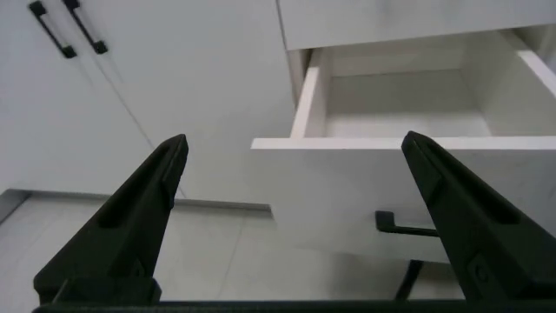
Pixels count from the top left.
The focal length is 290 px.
**Question:** How far from the camera would you say point (156,136) is?
**Answer:** roughly 0.644 metres

**Question:** Tell me the depth offset from point (366,221) to point (350,37).
**Answer:** roughly 0.076 metres

**Question:** Say the depth of point (126,249).
**Answer:** roughly 0.076 metres

